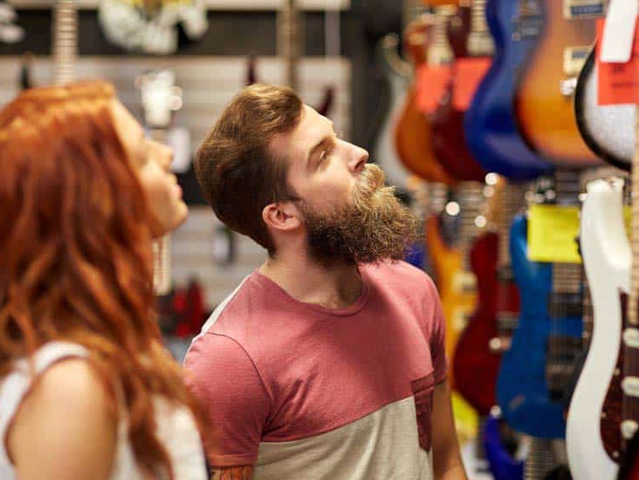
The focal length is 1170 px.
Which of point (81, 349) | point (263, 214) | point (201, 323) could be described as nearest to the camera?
point (81, 349)

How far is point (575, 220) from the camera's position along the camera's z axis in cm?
252

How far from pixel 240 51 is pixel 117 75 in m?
0.63

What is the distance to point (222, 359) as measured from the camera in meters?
2.00

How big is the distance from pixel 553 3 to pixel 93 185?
5.21ft

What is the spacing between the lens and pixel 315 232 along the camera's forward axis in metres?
2.15

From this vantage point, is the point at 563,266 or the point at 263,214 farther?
the point at 563,266

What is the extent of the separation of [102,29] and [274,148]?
3.97 metres

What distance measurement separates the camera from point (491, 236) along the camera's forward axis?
3.90 m

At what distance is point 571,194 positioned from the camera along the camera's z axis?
2705 mm

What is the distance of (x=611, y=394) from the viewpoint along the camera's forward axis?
1.84 m

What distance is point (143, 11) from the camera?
18.1 ft

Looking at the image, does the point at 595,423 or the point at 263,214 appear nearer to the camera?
the point at 595,423

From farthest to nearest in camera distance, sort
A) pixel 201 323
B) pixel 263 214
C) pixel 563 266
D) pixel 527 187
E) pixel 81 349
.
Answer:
pixel 201 323, pixel 527 187, pixel 563 266, pixel 263 214, pixel 81 349

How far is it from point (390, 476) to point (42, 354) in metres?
0.82

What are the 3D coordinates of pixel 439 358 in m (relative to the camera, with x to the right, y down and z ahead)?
(0.24, 0.23, 2.31)

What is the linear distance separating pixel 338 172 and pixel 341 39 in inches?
157

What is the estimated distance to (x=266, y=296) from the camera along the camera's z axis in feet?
6.99

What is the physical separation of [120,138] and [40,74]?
4651 mm

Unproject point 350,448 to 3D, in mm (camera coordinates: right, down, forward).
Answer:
(54, 363, 2043)

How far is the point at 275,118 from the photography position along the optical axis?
2.12 m

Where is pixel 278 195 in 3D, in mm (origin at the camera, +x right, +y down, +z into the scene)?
(-76, -82, 2157)

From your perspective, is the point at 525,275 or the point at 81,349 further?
the point at 525,275
